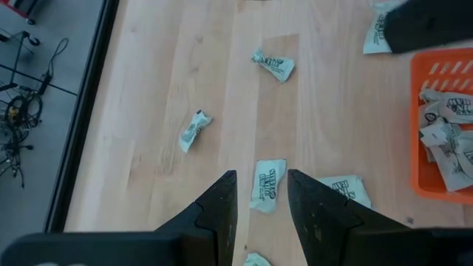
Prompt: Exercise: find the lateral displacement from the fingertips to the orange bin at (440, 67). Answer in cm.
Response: Right: 15.6 centimetres.

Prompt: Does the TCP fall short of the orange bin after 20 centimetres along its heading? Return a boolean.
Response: False

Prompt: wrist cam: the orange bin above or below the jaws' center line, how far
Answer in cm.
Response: Up: 4.1 centimetres.

